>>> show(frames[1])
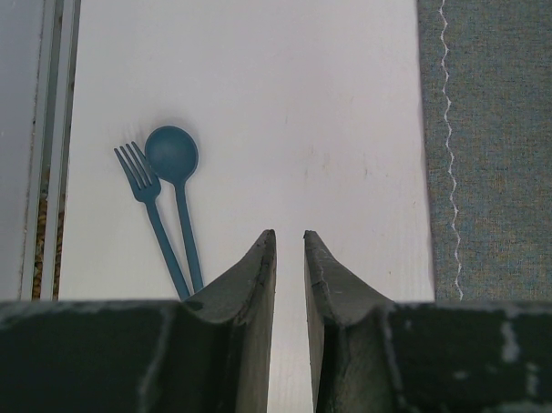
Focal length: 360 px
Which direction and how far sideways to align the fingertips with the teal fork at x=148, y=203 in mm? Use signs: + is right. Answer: -116
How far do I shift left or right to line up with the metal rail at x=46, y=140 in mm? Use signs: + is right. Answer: -235
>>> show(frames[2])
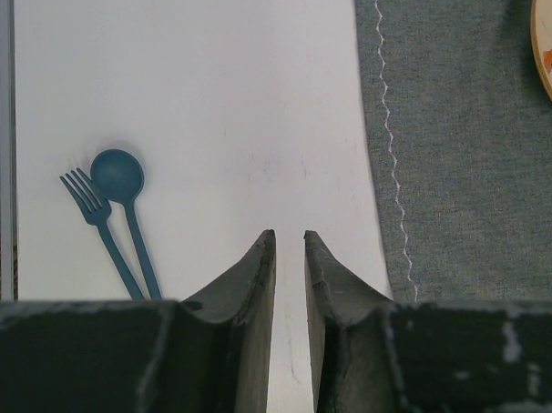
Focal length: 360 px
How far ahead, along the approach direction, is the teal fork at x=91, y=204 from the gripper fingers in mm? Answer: 104
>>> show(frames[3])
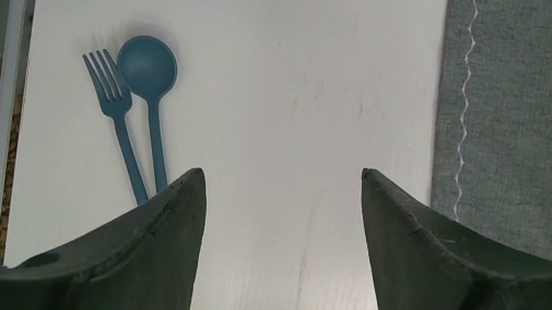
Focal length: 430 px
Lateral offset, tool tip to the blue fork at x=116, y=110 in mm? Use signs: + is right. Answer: -123
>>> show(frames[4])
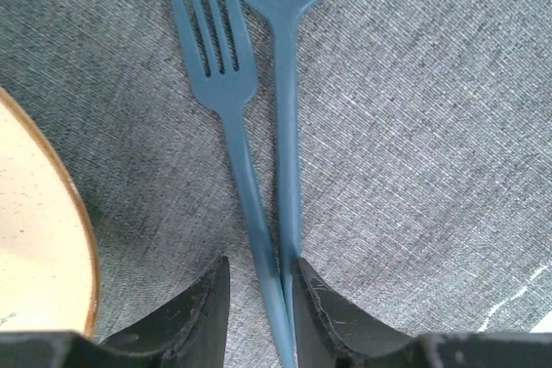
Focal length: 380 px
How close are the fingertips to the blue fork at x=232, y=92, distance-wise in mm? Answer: 65
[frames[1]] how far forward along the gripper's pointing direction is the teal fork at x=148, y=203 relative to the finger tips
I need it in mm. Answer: 99
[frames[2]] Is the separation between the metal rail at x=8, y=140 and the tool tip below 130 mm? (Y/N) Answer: N
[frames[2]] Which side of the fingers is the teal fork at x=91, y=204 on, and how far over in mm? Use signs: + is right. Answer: -168
